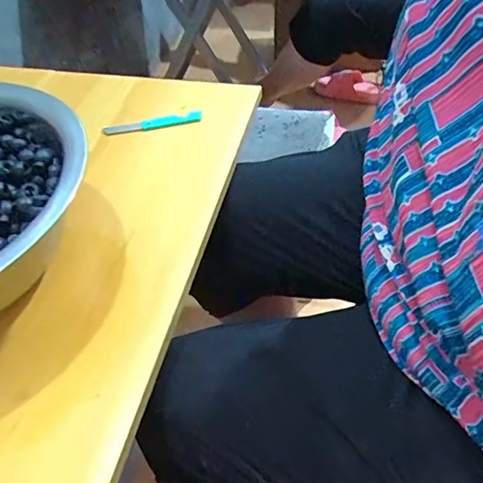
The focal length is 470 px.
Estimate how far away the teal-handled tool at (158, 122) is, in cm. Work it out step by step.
Edges: (103, 132), (202, 115)
True span across the view ≈ 11.9 cm
Apparent span = sqrt((202 - 103)^2 + (132 - 115)^2) = 100 px
Distance = focal length * true span / apparent span = 470 * 11.9 / 100 = 55.9 cm
